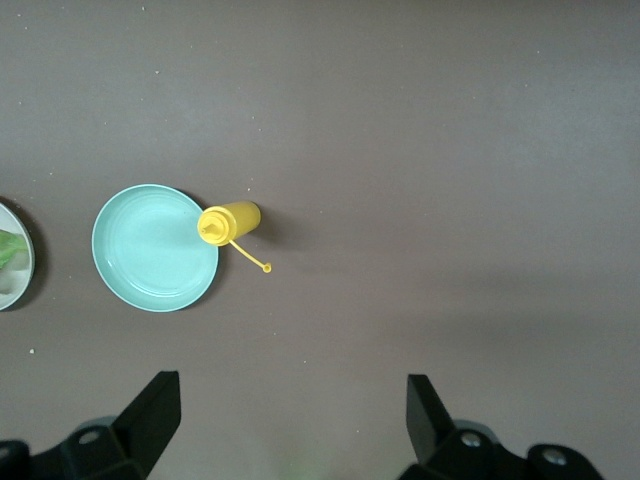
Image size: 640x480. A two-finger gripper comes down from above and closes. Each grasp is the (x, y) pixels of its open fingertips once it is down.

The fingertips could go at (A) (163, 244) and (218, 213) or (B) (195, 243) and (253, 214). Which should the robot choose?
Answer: B

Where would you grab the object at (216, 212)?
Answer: [[214, 195], [225, 253]]

